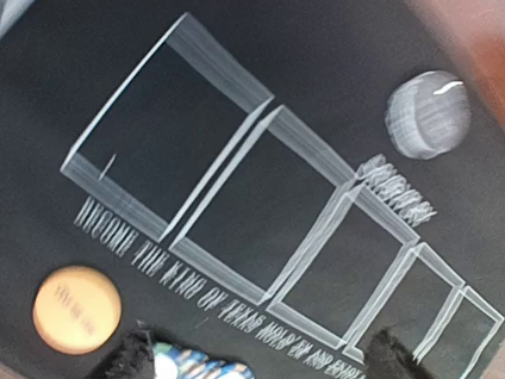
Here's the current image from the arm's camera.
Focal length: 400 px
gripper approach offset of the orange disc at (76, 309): 75 mm
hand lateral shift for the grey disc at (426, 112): right 119 mm
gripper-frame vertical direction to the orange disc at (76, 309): down
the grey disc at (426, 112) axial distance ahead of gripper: 197 mm
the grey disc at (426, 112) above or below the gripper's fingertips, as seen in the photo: above
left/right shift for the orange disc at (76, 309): left 102 mm
